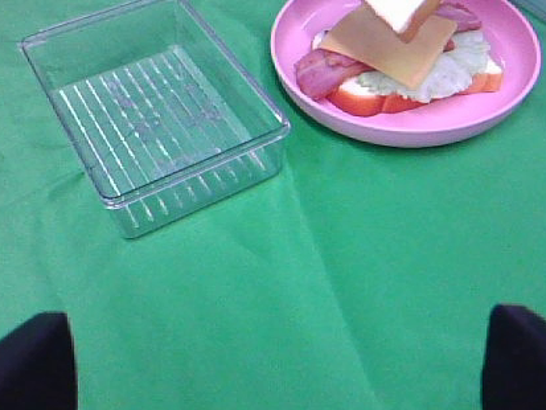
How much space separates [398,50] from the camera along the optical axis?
498mm

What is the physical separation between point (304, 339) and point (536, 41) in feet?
1.00

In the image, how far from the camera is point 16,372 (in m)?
0.10

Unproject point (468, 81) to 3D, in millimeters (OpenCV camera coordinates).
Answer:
(149, -94, 494)

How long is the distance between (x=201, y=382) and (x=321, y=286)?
0.311 ft

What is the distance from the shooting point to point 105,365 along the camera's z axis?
382 mm

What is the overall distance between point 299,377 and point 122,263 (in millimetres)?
137

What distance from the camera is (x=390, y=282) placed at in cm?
41.4

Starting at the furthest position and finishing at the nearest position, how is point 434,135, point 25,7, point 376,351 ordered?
point 25,7
point 434,135
point 376,351

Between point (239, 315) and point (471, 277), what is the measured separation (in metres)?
0.15

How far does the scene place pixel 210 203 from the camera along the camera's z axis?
17.78 inches

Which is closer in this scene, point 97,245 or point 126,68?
point 97,245

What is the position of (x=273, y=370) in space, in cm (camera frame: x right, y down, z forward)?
(0.0, 9.5, 37.9)

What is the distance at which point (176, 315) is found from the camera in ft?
1.32

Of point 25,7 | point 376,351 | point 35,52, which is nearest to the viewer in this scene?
point 376,351

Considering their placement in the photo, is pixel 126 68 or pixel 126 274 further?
pixel 126 68

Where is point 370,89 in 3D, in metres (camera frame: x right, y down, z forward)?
(0.074, -0.088, 0.493)

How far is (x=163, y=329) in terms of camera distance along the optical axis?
0.40 metres

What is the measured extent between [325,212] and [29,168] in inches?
8.61

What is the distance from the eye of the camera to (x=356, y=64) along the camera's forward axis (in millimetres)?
500

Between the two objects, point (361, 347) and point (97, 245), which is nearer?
point (361, 347)

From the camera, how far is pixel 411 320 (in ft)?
1.30

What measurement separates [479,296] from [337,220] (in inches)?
4.05
